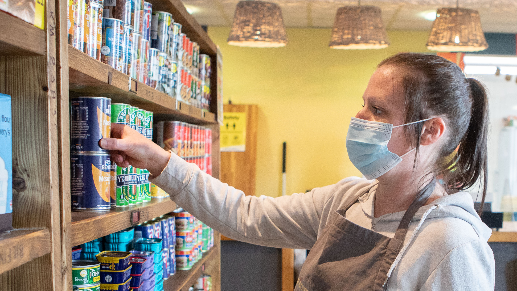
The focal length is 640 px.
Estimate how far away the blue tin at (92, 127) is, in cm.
130.0
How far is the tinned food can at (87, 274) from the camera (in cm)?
125.9
